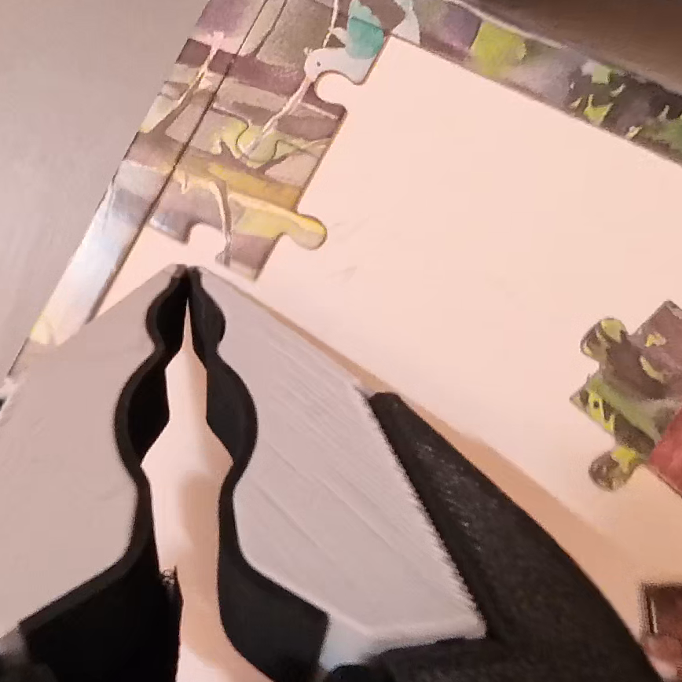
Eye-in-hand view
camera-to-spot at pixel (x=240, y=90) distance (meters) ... 0.157
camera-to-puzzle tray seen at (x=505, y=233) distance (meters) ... 0.161
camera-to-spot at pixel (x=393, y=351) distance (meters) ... 0.158
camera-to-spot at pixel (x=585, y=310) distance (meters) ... 0.162
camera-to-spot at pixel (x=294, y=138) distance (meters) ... 0.157
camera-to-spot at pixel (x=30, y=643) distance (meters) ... 0.058
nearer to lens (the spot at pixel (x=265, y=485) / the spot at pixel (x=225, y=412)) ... spot at pixel (x=265, y=485)
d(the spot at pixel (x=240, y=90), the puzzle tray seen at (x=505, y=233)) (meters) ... 0.073
